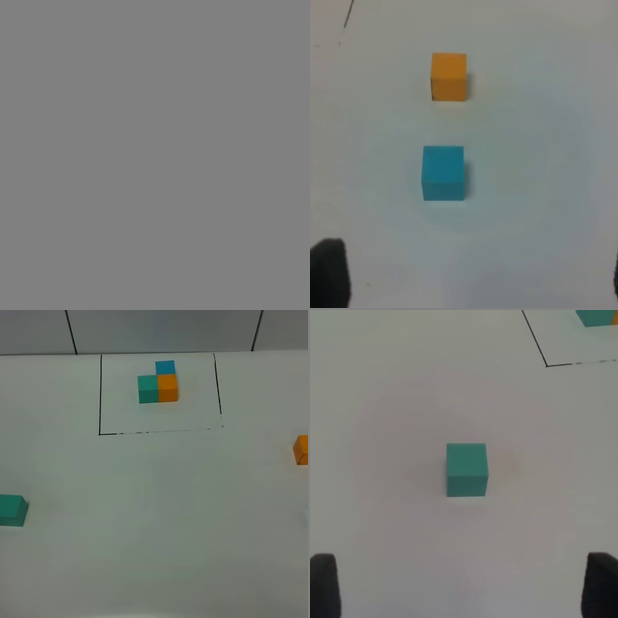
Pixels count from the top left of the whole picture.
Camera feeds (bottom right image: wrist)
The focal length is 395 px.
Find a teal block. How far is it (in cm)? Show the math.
Pixel: (466, 468)
Opposite edges: (467, 443), (467, 496)
Apparent size = 496 - 443 = 53 px
True size ~ 5.2 cm
Distance from the camera = focal length * true size / apparent size = 395 * 5.2 / 53 = 38.8 cm
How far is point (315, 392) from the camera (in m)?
0.470
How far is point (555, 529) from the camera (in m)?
0.370
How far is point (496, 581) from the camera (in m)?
0.340
